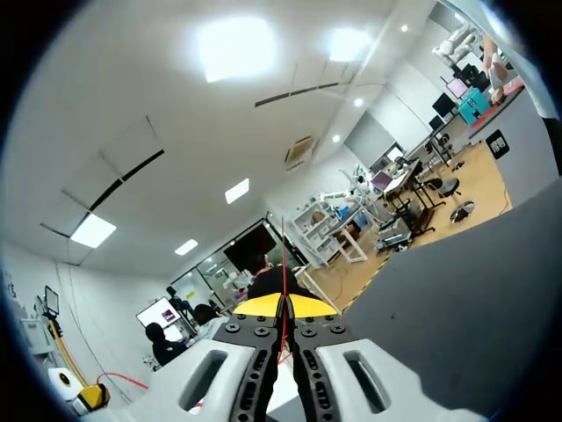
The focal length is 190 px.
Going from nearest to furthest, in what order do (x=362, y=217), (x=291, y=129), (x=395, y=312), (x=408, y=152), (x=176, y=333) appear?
1. (x=395, y=312)
2. (x=176, y=333)
3. (x=291, y=129)
4. (x=408, y=152)
5. (x=362, y=217)

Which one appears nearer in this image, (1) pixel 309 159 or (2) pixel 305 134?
(2) pixel 305 134

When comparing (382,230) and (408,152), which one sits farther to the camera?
(408,152)

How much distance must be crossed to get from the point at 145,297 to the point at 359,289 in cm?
443.4

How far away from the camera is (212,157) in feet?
7.933

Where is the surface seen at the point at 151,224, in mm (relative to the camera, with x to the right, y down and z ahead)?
(-2265, 163, 2528)

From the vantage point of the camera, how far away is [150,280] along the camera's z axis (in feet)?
12.715

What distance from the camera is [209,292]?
16.817 ft

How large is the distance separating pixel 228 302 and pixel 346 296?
414.6 cm

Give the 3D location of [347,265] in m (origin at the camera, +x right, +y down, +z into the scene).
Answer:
(1.197, 0.991, 3.377)

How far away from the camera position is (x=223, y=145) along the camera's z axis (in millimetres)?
2360

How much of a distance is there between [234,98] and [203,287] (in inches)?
210.80

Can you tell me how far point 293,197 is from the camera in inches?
203.75

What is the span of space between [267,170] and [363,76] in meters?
2.916

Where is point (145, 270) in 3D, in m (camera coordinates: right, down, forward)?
(-3.568, 1.406, 3.557)

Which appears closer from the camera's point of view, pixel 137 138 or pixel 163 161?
pixel 137 138

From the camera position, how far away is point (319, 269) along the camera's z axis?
4.803 metres

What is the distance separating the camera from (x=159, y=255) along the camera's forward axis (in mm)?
3575

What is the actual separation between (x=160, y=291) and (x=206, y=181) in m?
3.740

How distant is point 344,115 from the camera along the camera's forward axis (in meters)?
3.816

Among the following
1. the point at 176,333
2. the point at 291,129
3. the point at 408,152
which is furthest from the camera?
the point at 408,152

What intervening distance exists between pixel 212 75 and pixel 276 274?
1.852 meters

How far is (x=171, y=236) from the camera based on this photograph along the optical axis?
3.365 meters
